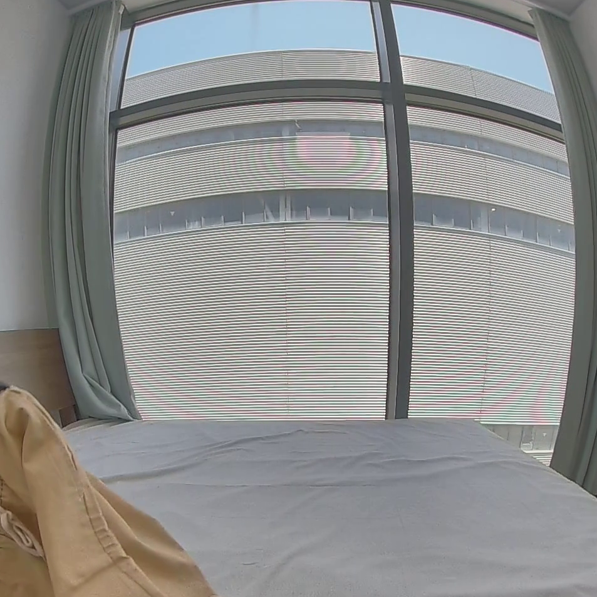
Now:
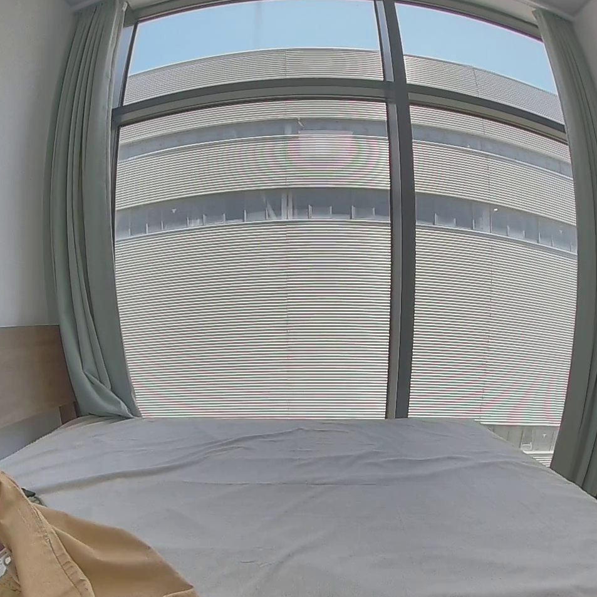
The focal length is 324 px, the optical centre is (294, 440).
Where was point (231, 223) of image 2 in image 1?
[230, 225]
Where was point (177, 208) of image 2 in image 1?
[175, 210]
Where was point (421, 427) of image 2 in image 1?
[421, 428]
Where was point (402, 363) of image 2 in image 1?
[401, 363]
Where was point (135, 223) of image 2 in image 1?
[133, 226]
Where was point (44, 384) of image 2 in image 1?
[44, 388]
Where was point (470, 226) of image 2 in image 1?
[468, 226]
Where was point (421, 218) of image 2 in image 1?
[419, 219]
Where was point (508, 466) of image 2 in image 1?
[509, 466]
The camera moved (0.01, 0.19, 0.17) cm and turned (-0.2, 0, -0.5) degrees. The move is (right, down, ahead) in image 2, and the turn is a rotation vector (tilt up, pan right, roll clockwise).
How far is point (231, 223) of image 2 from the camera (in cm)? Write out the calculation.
In image 1: (230, 225)
Lens distortion: too large to triangulate
Depth ≈ 132.5 cm
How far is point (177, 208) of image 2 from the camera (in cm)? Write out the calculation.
In image 1: (175, 210)
Lens distortion: too large to triangulate
Depth ≈ 129.1 cm
